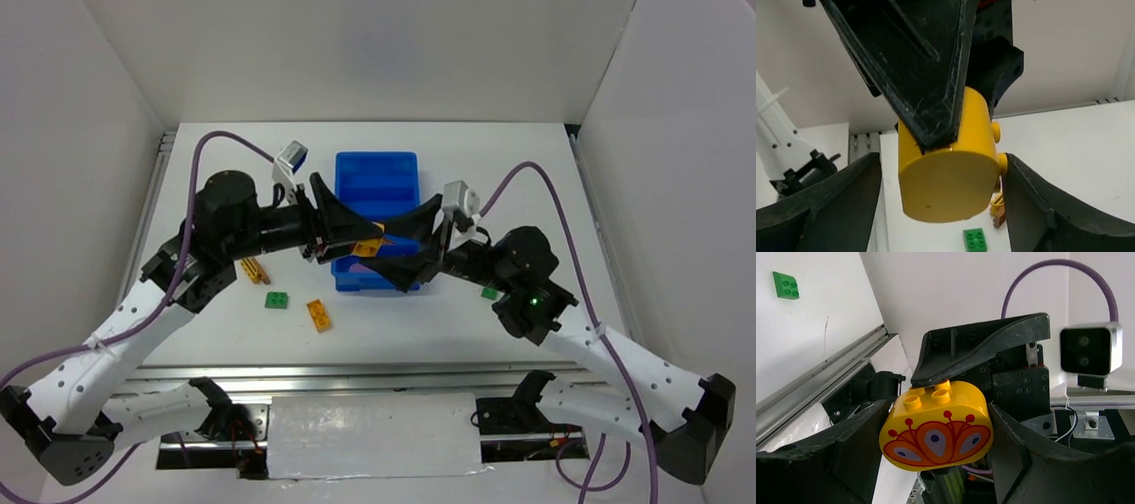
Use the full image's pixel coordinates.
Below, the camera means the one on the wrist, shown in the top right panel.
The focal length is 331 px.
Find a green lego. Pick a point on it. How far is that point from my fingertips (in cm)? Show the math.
Where the fingertips would meet: pixel (939, 160), depth ≈ 14.9 cm
Green lego: pixel (974, 241), depth ≈ 53.0 cm
Forward = object depth − fingertip depth = 53.0 − 14.9 = 38.1 cm
Right of the fingertips ≈ 4.2 cm
Down from the fingertips ≈ 17.9 cm
Distance = √(forward² + right² + down²) = √(38.1² + 4.2² + 17.9²) = 42.3 cm
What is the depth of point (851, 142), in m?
0.783
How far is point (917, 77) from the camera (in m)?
0.123
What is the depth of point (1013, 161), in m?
0.130
